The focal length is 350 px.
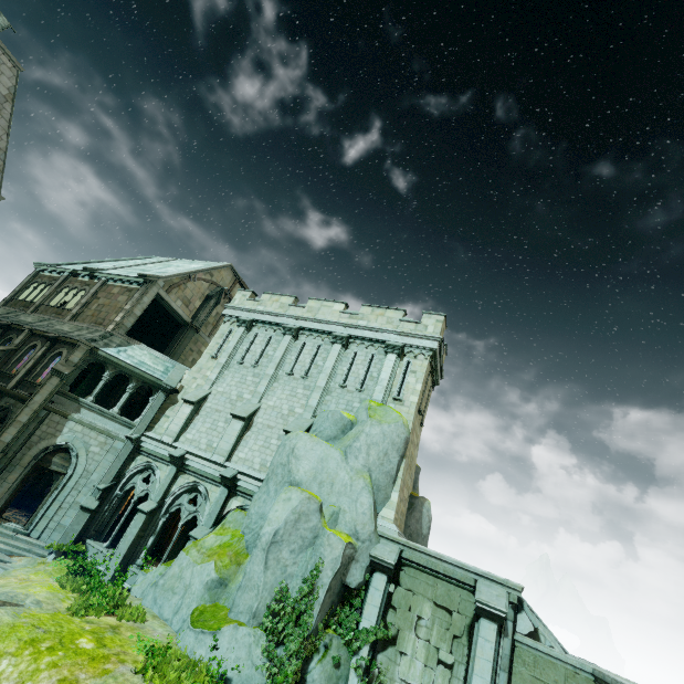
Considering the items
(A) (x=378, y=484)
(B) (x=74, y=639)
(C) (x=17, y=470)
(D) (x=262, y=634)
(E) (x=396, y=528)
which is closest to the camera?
(B) (x=74, y=639)

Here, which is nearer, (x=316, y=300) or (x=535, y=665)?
(x=535, y=665)

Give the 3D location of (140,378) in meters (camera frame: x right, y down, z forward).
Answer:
(-11.31, 2.06, 19.78)

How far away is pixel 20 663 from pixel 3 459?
39.1 ft

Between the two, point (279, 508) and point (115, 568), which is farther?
point (115, 568)

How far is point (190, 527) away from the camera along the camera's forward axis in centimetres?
1849

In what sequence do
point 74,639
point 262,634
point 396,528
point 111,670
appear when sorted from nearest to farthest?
1. point 111,670
2. point 74,639
3. point 262,634
4. point 396,528

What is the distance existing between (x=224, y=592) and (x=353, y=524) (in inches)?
193

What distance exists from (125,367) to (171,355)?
4998 mm

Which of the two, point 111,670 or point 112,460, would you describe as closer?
point 111,670

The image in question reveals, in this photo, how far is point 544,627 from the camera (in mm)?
11433

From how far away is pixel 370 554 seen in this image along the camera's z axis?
12.3 meters

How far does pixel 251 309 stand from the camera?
22.5 metres

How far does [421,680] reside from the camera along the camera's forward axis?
10763 millimetres

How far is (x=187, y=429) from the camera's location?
18485 mm

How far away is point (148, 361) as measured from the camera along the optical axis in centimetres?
2056

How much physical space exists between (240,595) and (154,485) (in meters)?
8.73

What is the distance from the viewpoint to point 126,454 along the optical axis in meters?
18.0

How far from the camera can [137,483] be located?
1766 cm

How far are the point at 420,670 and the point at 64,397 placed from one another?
19408mm

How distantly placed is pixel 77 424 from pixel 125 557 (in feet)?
22.9

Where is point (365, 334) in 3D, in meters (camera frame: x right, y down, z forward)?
(1.26, -0.41, 19.31)

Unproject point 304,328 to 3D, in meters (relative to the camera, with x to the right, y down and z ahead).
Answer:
(-2.21, -0.76, 20.72)
